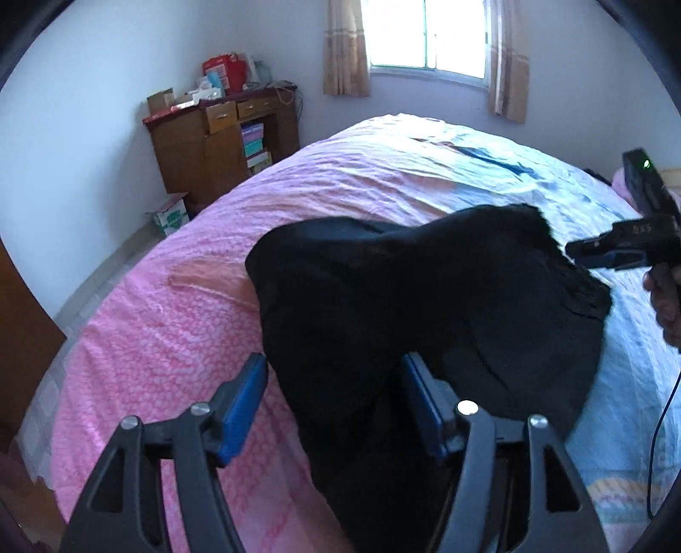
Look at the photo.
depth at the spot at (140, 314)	0.163 meters
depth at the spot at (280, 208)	0.235 meters
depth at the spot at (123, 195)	1.154 meters
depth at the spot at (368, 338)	0.106 meters
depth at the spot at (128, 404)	0.114 meters
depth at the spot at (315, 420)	0.095 meters
